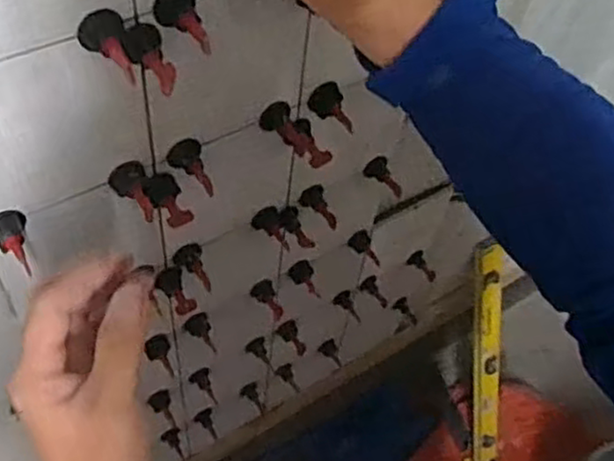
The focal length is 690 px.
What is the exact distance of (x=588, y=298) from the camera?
37.4 cm

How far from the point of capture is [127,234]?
2.115 ft

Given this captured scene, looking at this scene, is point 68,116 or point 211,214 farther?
point 211,214

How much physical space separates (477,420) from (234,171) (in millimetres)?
1147

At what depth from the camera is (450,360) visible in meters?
1.732

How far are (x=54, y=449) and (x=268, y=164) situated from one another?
41.7cm

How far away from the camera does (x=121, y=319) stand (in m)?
0.360

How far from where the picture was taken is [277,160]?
723mm

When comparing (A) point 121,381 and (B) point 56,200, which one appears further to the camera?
(B) point 56,200

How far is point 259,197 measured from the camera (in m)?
0.734

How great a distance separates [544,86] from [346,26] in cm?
10.8

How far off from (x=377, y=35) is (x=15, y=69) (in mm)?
250

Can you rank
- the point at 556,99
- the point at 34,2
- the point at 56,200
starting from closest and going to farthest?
the point at 556,99 < the point at 34,2 < the point at 56,200

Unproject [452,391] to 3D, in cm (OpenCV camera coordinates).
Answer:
(36.2, 40.0, 173.4)

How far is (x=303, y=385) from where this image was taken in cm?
116.4

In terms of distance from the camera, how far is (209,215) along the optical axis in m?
0.705

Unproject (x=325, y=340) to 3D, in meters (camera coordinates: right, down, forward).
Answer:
(0.030, 0.184, 1.163)

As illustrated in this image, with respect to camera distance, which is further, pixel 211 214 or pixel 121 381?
pixel 211 214

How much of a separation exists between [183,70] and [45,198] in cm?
15.0

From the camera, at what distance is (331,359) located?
1.183 meters

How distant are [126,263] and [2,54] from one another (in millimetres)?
164

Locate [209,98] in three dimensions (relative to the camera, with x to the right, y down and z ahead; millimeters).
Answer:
(-82, -112, 581)

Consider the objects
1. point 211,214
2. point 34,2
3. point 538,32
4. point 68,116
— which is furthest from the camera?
point 538,32
